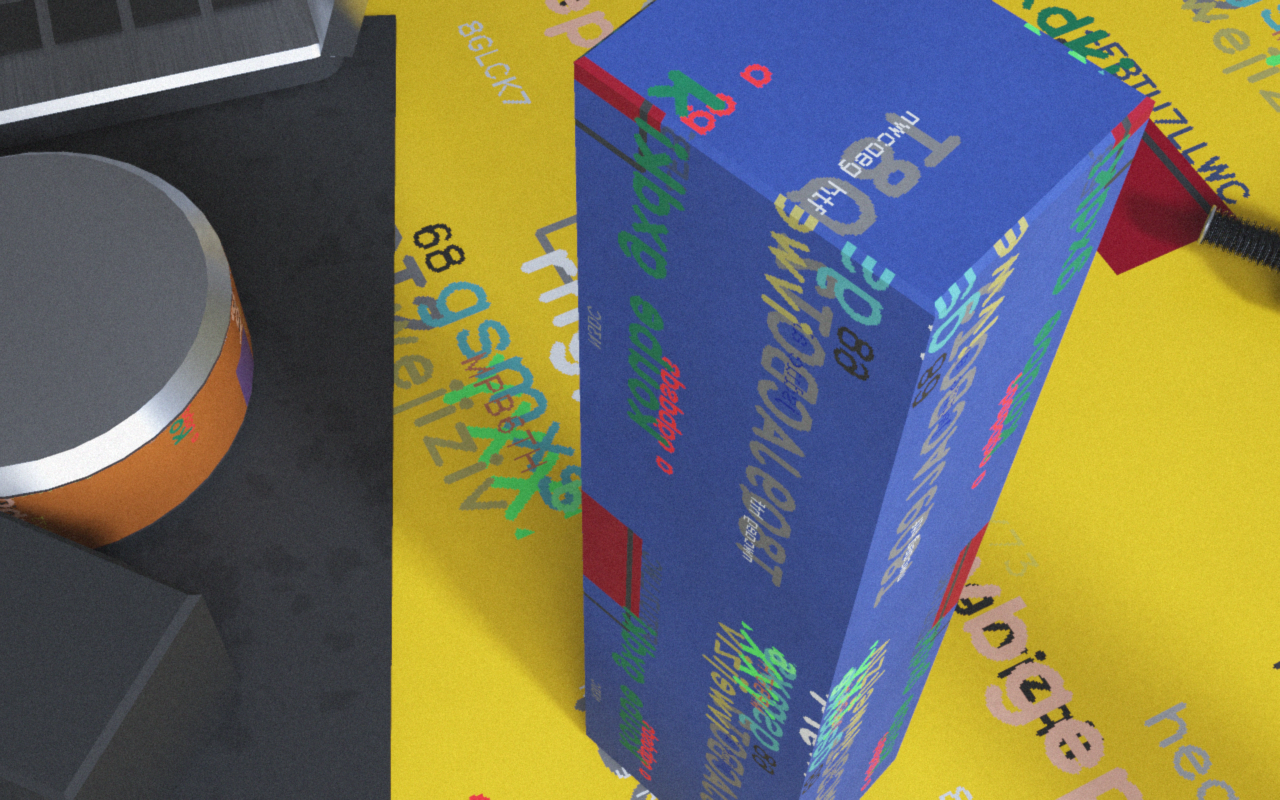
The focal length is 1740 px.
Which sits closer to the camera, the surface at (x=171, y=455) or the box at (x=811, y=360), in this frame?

the box at (x=811, y=360)

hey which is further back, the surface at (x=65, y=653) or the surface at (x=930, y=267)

the surface at (x=65, y=653)

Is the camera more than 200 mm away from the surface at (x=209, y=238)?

yes

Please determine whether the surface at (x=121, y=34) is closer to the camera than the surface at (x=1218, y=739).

no

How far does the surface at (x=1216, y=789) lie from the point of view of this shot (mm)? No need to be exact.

335 mm

